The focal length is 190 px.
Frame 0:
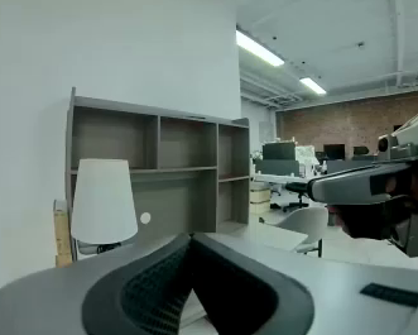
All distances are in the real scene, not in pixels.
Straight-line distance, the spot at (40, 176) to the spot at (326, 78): 6408 mm.
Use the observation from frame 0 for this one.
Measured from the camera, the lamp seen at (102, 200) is 367 mm away.
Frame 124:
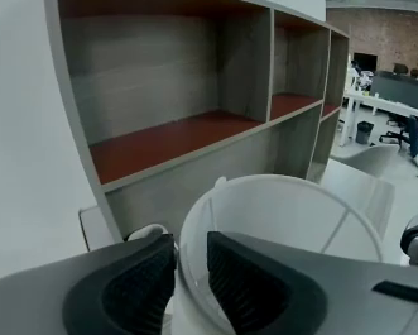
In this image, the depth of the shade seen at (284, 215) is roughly 148 mm.
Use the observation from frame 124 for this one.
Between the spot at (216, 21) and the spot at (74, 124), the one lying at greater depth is the spot at (216, 21).
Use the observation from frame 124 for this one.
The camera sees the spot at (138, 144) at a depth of 283 mm.
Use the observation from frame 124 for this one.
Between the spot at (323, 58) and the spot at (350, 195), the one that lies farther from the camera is the spot at (350, 195).
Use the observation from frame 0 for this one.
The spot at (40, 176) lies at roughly 529 mm from the camera.
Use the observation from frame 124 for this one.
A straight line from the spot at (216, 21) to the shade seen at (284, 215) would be 394 mm long.
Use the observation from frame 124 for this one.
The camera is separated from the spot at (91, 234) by 273 mm.
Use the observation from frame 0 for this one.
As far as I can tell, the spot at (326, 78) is 4787 mm from the camera.
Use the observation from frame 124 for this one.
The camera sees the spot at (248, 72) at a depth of 342 mm.
